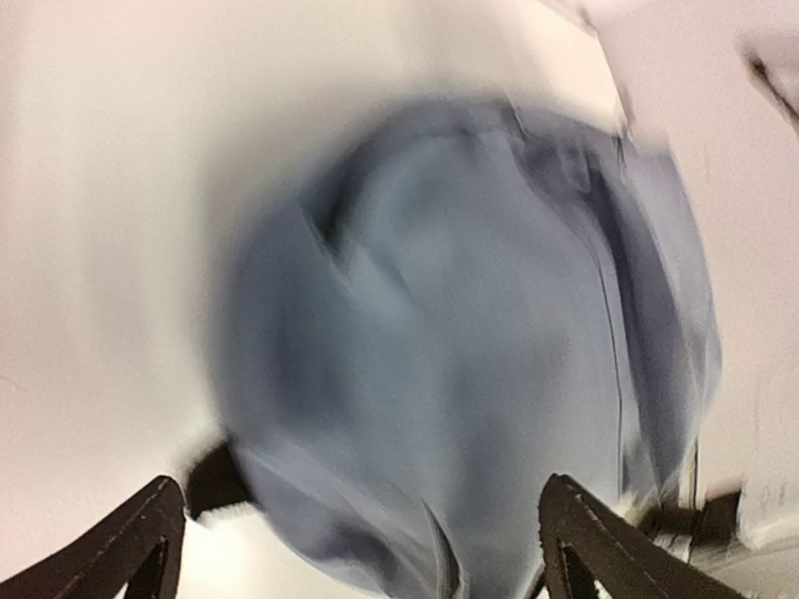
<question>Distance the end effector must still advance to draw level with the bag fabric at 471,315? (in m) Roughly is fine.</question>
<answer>Approximately 0.11 meters.</answer>
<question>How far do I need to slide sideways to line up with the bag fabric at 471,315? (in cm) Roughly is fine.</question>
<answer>Probably 5 centimeters to the right.</answer>
